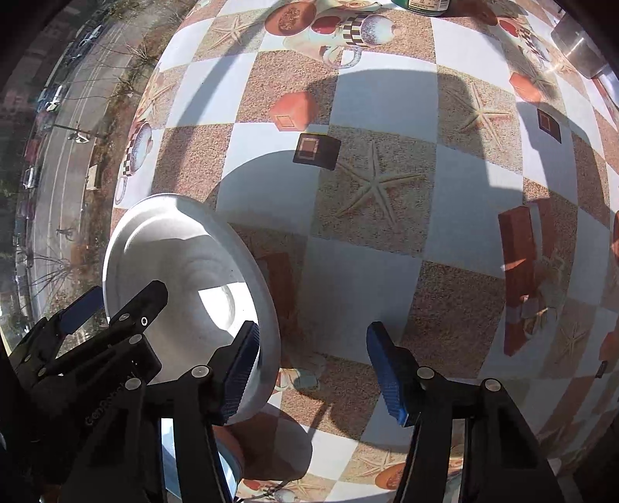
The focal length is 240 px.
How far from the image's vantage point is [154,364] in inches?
3.38

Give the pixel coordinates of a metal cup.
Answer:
[580, 47]

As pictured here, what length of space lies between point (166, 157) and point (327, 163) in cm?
12.6

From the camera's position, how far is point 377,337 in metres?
0.10

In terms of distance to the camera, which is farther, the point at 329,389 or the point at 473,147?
the point at 329,389

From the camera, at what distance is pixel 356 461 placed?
128 millimetres

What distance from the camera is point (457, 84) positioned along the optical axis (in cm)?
8.8

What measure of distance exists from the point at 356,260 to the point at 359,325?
0.03 meters

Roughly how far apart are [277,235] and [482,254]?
10.9 centimetres

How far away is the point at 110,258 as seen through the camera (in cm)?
11.3

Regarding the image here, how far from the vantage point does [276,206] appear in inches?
4.89

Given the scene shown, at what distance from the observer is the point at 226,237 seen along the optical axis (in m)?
0.10

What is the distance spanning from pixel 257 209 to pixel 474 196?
116 mm

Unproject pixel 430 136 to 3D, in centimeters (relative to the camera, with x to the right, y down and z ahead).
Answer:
(6.1, -6.5, 9.9)

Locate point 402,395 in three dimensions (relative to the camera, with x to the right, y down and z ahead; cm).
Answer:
(3.0, 4.5, 6.6)

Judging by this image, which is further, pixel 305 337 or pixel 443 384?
pixel 305 337

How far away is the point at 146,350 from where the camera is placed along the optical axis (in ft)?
0.27

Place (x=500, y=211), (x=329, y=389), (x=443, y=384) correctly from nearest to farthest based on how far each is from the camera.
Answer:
(x=443, y=384) → (x=500, y=211) → (x=329, y=389)
